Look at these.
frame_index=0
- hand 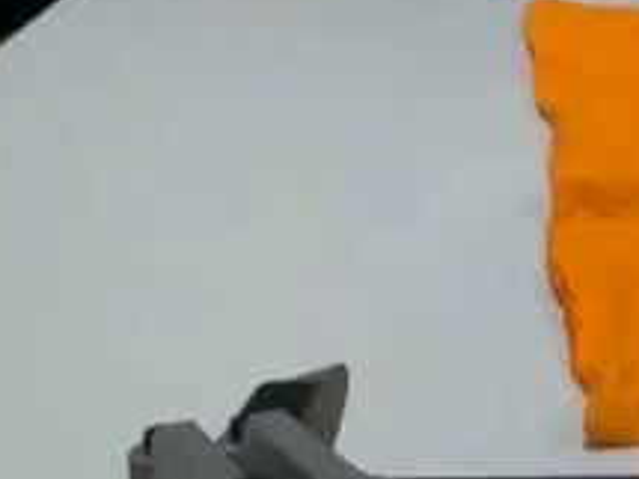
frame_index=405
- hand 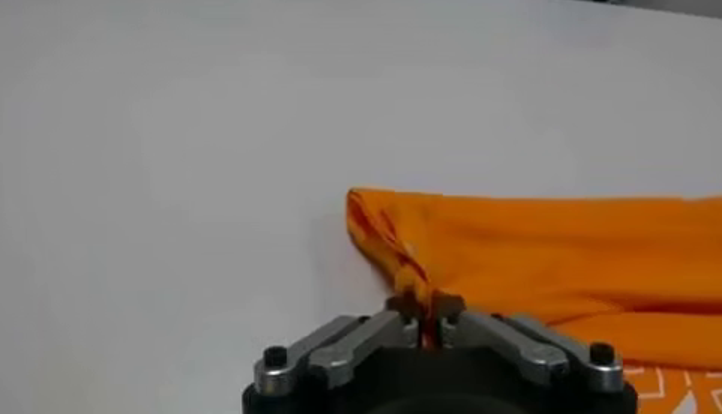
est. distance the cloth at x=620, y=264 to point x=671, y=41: 0.405m.
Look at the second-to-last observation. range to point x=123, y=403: 0.345m.
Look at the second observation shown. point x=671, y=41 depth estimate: 0.532m.
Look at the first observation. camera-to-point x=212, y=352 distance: 0.364m.
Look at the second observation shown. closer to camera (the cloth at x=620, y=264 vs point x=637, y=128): The cloth at x=620, y=264.
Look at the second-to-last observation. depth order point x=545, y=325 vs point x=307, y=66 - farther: Point x=307, y=66.
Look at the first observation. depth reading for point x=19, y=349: 0.370m.
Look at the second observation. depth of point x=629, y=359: 0.240m.
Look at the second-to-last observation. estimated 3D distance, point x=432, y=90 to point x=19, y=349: 0.286m.
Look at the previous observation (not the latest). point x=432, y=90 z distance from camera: 0.564m.
